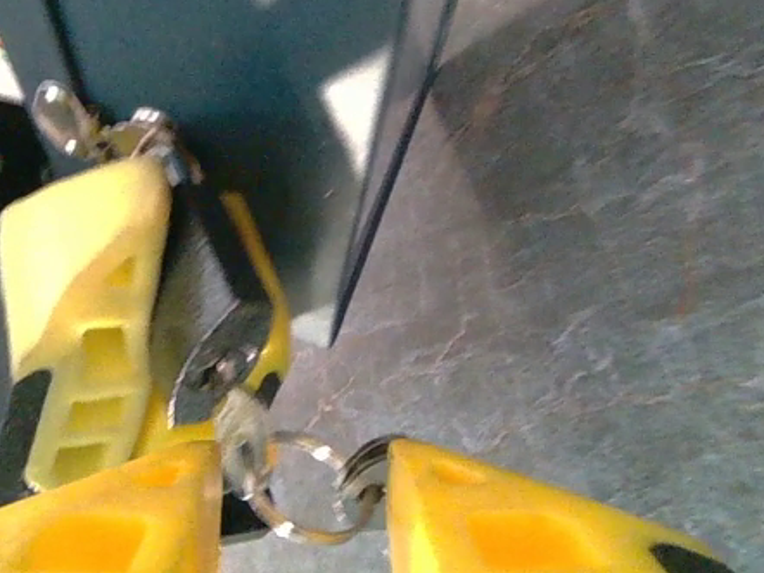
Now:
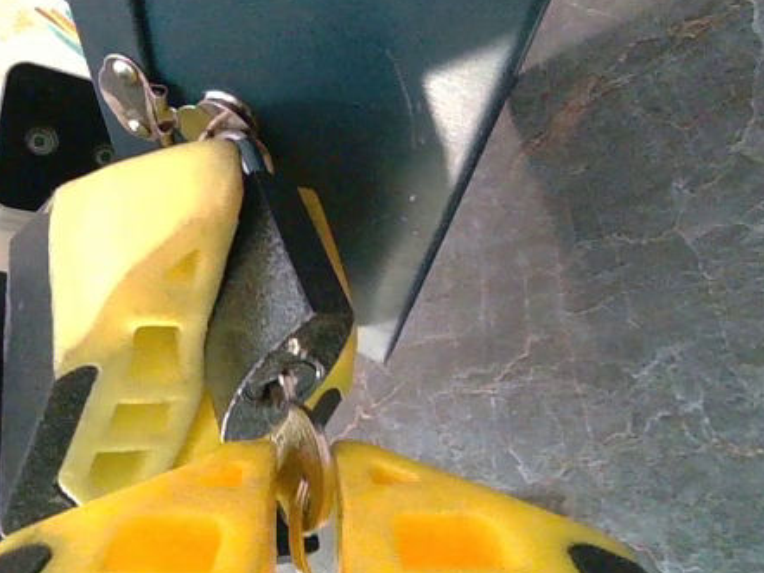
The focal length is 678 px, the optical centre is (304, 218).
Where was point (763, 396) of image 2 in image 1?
[658, 348]
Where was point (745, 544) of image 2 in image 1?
[652, 483]
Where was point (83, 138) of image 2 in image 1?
[27, 159]
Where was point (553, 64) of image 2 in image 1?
[469, 59]
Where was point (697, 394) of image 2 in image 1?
[606, 352]
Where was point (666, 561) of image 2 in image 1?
hidden
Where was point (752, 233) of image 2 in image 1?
[642, 201]
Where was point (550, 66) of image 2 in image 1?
[466, 60]
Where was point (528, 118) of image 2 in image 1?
[450, 111]
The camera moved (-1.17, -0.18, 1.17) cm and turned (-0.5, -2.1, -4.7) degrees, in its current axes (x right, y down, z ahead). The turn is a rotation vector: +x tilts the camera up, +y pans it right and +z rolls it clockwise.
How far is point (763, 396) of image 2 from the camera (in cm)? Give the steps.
In image 1: (658, 348)
Lens distortion: small
With the camera's turn undone = (658, 348) rotated by (0.5, 2.1, 4.7) degrees = (678, 374)
Disparity in x = 678 - 763 = -85 px
Pixels from centre = 678 - 304 = 374 px
Depth = (focal length × move right - pixels from centre × move ahead) / disparity = (678 × (-1.17) - 374 × 1.17) / (-85) = (-793.26 - 437.58) / (-85) = -1230.84 / (-85) = 14.5 cm
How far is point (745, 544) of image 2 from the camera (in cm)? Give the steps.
In image 1: (652, 483)
Lens distortion: small
With the camera's turn undone = (652, 483) rotated by (0.5, 2.1, 4.7) degrees = (659, 510)
Disparity in x = 659 - 745 = -86 px
Pixels from centre = 659 - 304 = 355 px
Depth = (focal length × move right - pixels from centre × move ahead) / disparity = (678 × (-1.17) - 355 × 1.17) / (-86) = (-793.26 - 415.35) / (-86) = -1208.61 / (-86) = 14.1 cm
